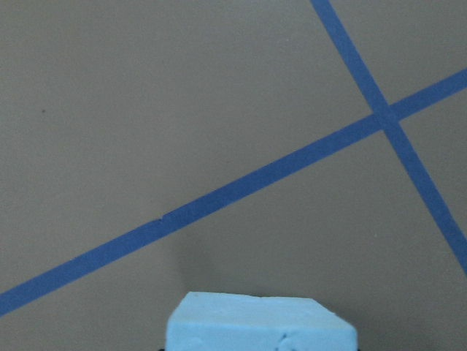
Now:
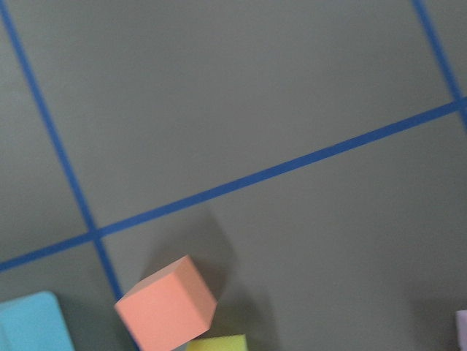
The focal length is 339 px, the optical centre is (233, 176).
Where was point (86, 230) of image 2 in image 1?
out of view
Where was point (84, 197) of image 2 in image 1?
out of view
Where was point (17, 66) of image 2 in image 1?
out of view
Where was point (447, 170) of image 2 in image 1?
[450, 198]
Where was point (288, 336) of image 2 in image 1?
out of view
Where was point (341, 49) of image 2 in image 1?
out of view
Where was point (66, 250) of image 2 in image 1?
out of view
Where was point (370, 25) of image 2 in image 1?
out of view
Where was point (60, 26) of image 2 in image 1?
out of view
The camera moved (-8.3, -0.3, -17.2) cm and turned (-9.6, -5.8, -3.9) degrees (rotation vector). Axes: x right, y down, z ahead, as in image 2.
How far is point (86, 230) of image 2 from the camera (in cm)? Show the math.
Match in image 1: out of view, so can't triangulate
Depth ≈ 36.6 cm
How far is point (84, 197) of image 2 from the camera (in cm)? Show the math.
Match in image 1: out of view, so can't triangulate
Depth ≈ 36.4 cm
